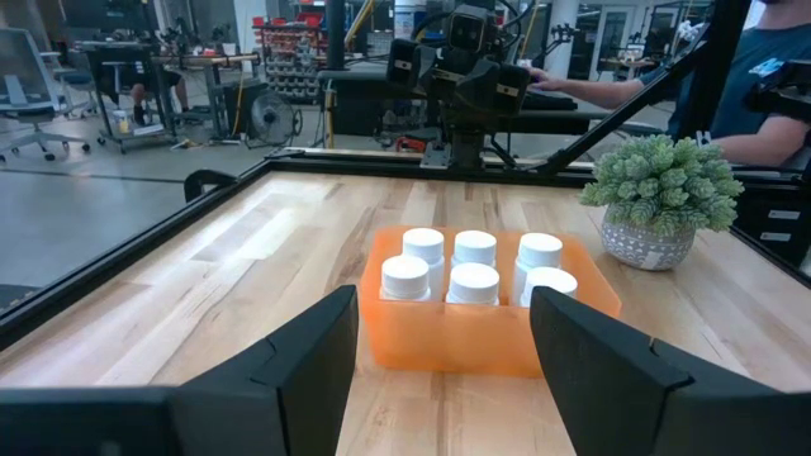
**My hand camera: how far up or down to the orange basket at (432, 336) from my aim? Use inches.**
down: 4.5 in

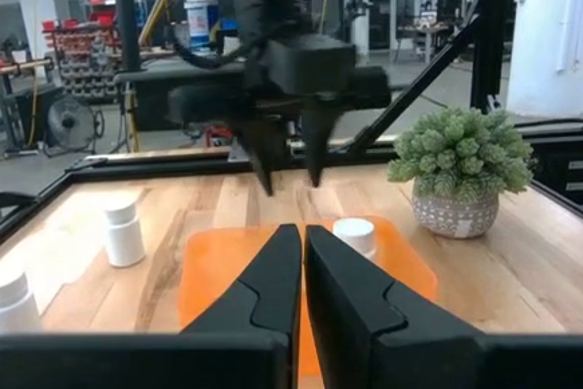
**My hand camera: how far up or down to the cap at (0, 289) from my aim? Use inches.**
down: 5.2 in

